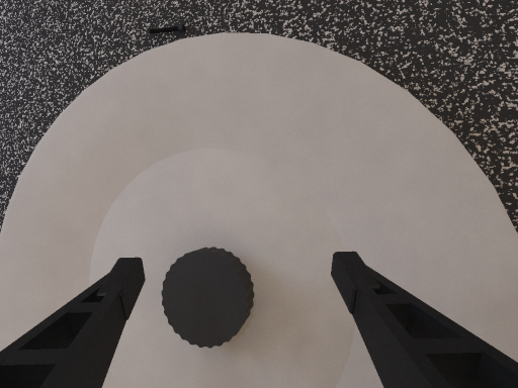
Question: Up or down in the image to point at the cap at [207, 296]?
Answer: down

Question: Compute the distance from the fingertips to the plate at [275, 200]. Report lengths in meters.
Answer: 0.06

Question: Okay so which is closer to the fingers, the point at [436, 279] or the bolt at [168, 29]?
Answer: point at [436, 279]

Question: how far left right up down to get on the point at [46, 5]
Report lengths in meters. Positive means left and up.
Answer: [0.15, 0.11]

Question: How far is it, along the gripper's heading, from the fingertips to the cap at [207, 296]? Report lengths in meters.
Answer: 0.03

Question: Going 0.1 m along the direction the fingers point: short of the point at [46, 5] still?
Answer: Yes

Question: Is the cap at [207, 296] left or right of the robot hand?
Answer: left

